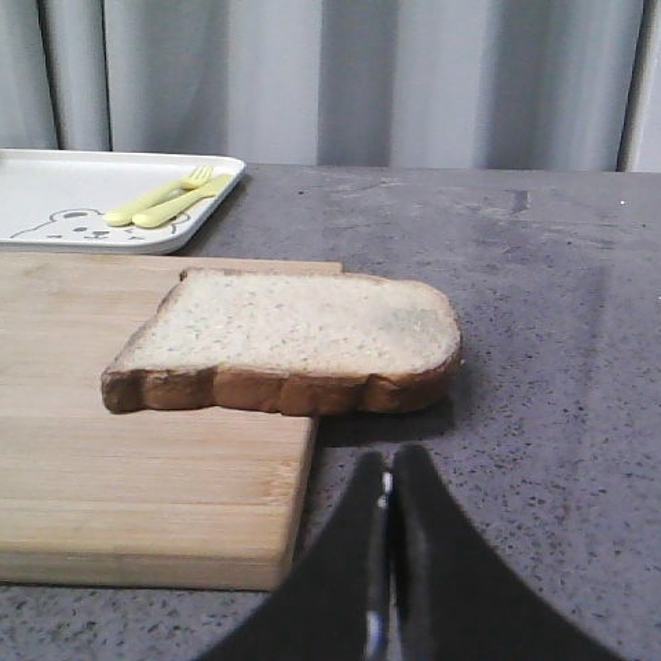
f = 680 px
The bread appears at a camera distance of 0.280 m.
Aligning the TCP with the bread requires a shift to the left.
